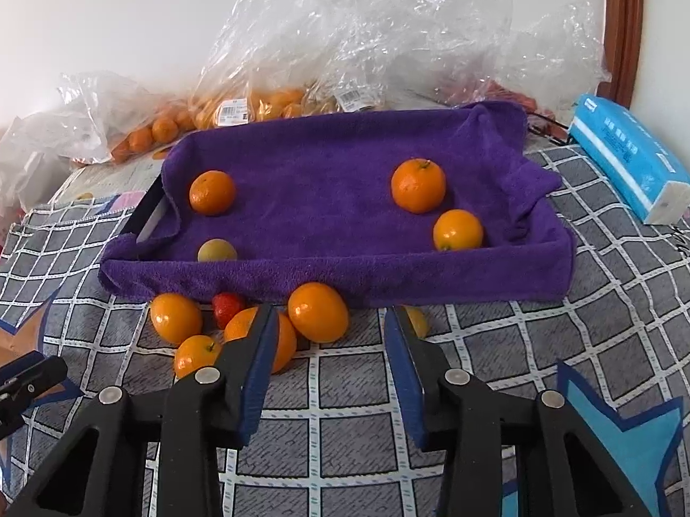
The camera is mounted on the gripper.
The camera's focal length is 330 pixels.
Q: If a wiper moved leftward across the whole photo, which would it pass later, the small yellow fruit at (212,251) or the orange at (417,183)?
A: the small yellow fruit
Q: Pushing the orange at (417,183) over toward the small yellow fruit at (212,251): right or left, camera view?
A: left
